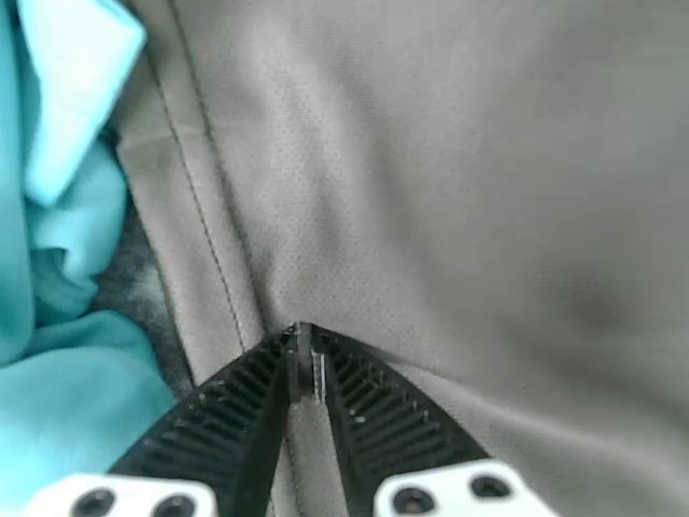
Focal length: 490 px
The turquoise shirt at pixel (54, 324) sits 11.1 cm from the camera.
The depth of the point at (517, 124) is 12.8 cm.
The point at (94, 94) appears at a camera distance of 8.3 cm.
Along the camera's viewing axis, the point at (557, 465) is 15.2 cm out.
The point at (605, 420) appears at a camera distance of 15.1 cm.
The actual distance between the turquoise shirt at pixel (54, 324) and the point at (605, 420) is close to 15.5 cm.
